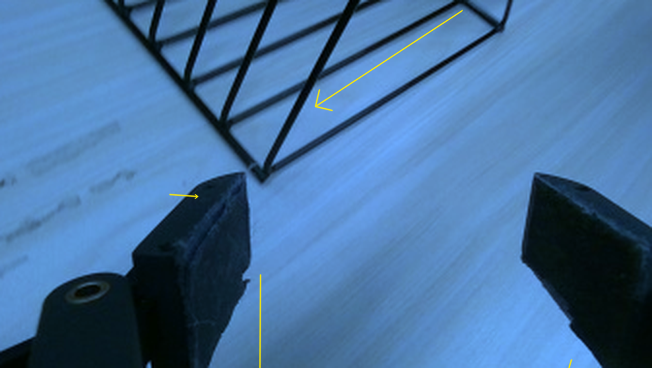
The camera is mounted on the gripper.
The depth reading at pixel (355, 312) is 6.7in.
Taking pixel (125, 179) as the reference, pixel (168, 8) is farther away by 2.2in.
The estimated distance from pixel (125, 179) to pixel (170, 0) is 4.7in.
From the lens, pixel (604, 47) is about 10.8in away.
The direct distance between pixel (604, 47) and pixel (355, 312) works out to 10.0in.
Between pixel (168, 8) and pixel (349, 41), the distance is 4.1in.
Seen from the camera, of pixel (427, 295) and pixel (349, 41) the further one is pixel (349, 41).
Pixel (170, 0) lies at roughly 9.6in from the camera.
